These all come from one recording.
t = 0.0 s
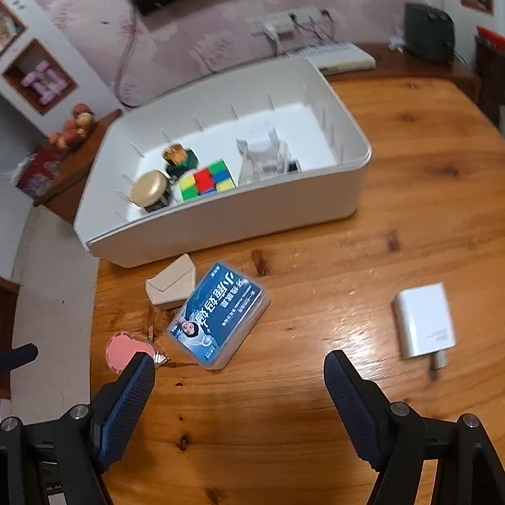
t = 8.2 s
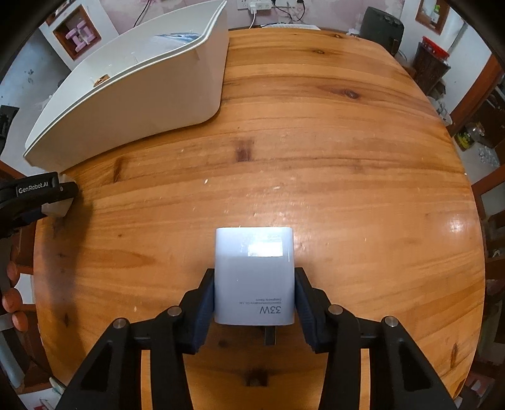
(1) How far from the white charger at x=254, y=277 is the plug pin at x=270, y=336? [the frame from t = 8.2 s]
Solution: about 4 cm
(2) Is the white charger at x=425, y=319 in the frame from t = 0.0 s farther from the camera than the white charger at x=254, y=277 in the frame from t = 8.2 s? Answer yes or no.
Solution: yes
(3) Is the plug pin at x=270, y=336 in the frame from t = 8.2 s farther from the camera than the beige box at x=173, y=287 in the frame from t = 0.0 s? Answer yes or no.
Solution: no
